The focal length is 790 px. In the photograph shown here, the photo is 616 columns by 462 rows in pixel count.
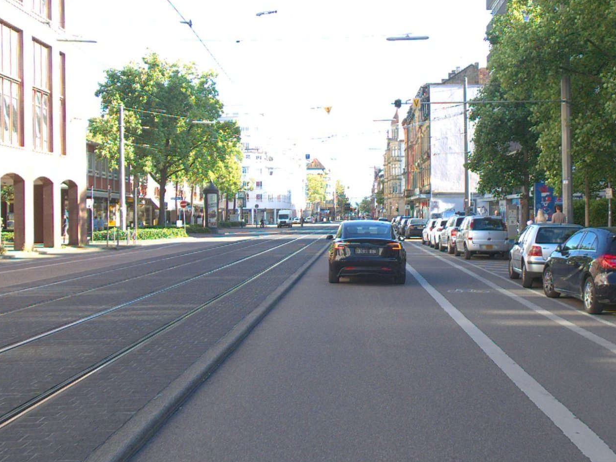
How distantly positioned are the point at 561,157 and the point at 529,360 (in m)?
25.0

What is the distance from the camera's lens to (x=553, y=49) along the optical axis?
28.0 meters

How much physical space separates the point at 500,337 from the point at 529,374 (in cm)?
250

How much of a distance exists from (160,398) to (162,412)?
47 cm

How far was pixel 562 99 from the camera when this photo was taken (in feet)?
99.2

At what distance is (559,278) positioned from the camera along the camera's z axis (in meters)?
15.3

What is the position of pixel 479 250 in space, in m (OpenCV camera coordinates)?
(6.47, 0.72, 29.68)

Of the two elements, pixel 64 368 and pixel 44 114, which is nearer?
pixel 64 368

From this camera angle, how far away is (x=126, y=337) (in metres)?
10.5

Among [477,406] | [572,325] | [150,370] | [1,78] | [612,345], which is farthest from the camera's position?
[1,78]

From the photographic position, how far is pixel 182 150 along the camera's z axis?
7764cm

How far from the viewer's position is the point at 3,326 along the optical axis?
1196 centimetres

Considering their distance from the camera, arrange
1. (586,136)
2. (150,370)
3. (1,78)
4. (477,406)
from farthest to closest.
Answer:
(1,78) > (586,136) > (150,370) > (477,406)

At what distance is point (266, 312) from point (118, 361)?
13.6 feet

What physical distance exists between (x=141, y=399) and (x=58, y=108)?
4032 cm

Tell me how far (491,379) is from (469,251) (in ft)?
73.5

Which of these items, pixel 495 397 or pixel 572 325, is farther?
pixel 572 325

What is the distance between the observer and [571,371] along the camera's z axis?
27.1ft

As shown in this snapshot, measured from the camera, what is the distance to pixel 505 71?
30.0 m

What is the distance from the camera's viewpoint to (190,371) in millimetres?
7911

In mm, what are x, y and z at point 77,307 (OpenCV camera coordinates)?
(-4045, 1280, 14398)

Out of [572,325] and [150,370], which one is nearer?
[150,370]

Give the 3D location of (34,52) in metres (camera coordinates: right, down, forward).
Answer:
(-14.02, -8.77, 41.97)
